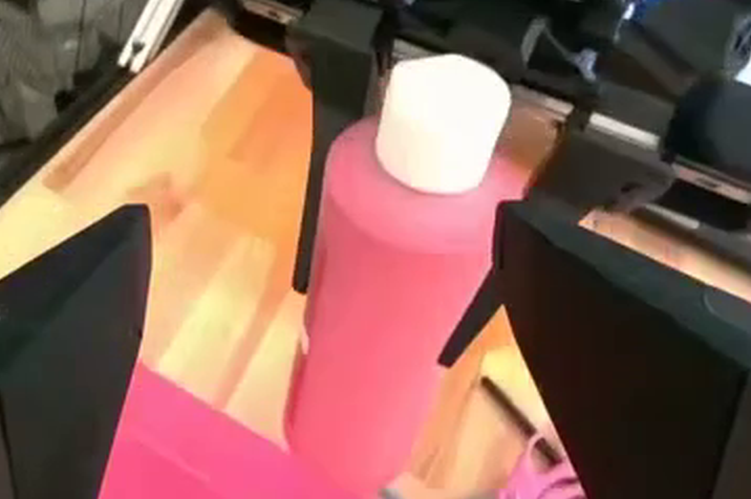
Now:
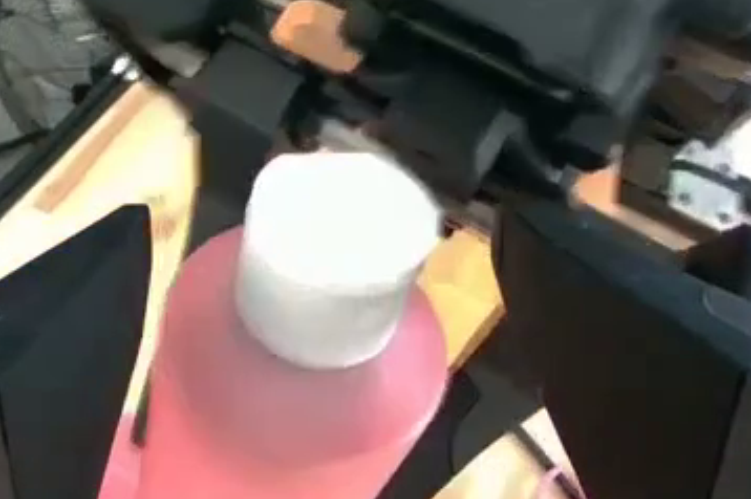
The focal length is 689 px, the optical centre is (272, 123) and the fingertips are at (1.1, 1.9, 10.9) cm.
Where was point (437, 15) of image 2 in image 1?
out of view
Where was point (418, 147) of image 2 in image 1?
[478, 52]
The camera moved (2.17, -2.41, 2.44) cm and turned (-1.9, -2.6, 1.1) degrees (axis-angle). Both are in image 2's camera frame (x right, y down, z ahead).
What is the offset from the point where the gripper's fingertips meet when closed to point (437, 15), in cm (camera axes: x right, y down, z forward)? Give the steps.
In image 1: out of view, so can't triangulate
Depth by eye ~ 9.6 cm
Right of the camera = (x - centre x) * depth / focal length = (437 - 272) * 9.6 / 689 = 2.3 cm
Down from the camera = (y - centre y) * depth / focal length = (15 - 123) * 9.6 / 689 = -1.5 cm
From the fingertips = (right, down, depth) - fingertips = (2.3, -1.5, 9.6) - (1.1, 1.9, 10.9) = (1.2, -3.4, -1.3) cm
Between the fingers? no
